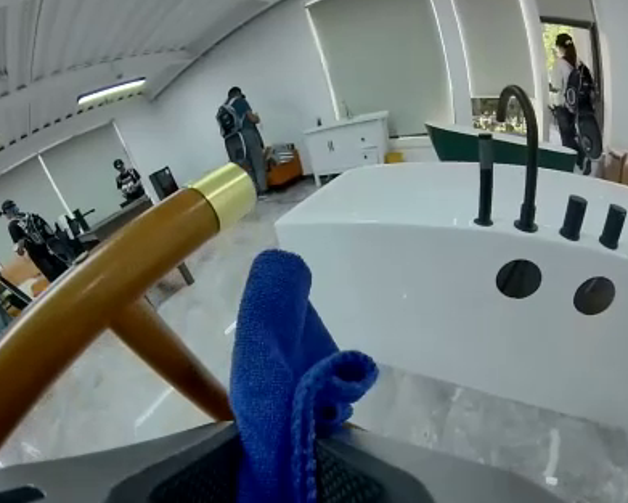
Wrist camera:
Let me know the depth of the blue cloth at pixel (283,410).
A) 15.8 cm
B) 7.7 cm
B)
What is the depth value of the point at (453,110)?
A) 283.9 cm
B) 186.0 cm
A)
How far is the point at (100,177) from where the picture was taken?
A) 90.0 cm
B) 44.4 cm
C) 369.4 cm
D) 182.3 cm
C)
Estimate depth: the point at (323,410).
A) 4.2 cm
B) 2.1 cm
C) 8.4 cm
C)
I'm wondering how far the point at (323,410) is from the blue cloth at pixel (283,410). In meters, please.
0.018 m
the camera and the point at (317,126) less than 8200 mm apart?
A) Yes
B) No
A)
